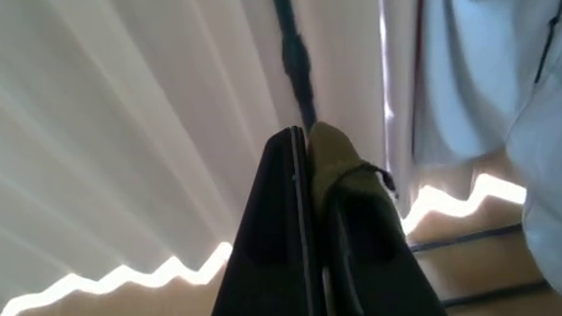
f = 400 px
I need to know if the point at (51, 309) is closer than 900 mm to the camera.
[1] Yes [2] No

2

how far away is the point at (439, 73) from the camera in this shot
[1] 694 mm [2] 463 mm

1

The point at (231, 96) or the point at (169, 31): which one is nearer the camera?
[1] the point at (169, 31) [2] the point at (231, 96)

1

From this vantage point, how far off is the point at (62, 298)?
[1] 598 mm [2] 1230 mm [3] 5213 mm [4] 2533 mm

2

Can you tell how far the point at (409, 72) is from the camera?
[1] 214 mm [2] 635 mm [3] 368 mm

2

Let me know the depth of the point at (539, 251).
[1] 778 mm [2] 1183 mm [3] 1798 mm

1

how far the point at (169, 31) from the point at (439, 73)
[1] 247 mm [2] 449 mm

2

